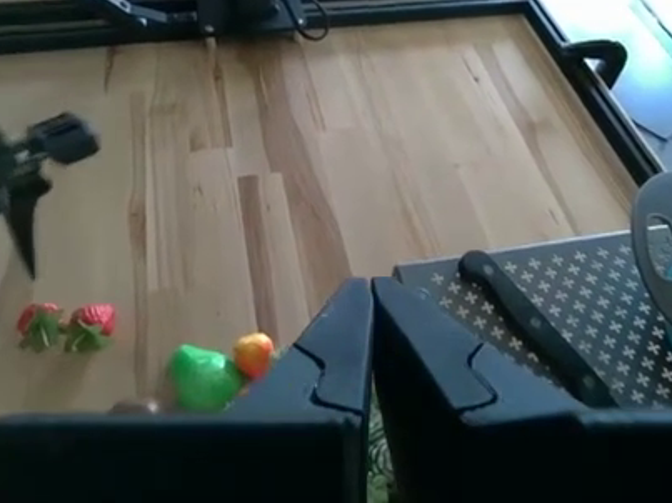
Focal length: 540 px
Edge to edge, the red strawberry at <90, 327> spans 3 cm.
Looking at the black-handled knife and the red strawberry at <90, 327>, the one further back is the red strawberry.
